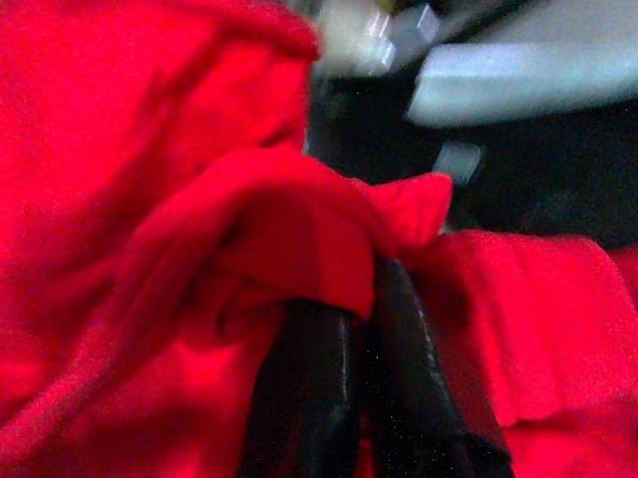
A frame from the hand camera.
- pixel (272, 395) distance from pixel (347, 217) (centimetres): 3
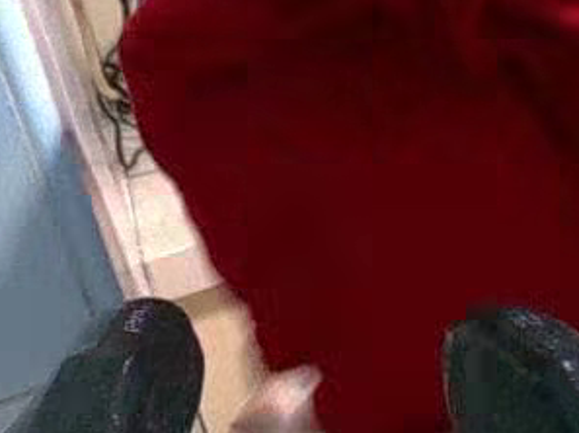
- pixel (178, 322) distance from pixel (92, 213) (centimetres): 18
